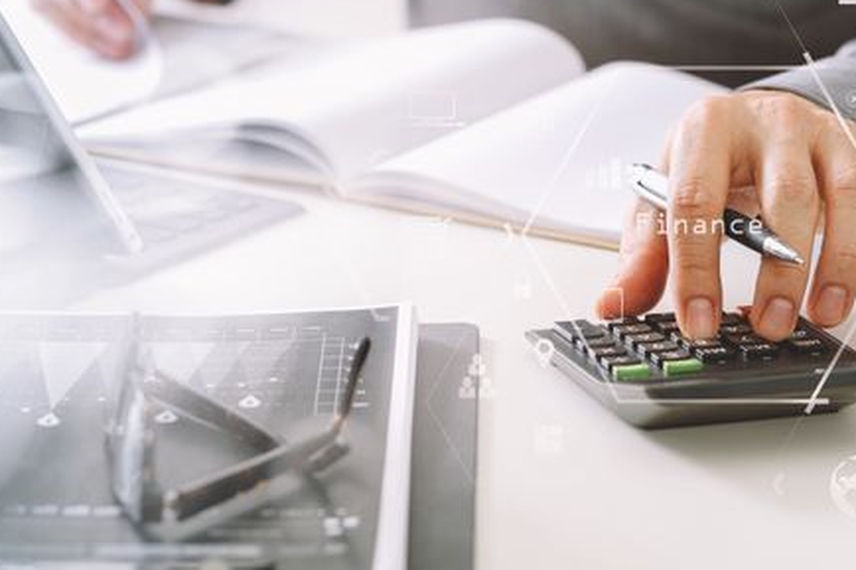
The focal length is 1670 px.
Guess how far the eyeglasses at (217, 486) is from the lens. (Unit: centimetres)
Close to 59.2 cm.
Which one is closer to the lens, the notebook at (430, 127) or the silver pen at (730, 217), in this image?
The silver pen sits closer.
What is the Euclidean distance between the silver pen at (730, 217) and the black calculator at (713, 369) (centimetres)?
roughly 9.7 cm
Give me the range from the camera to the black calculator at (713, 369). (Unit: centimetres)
The depth is 67.7 cm.
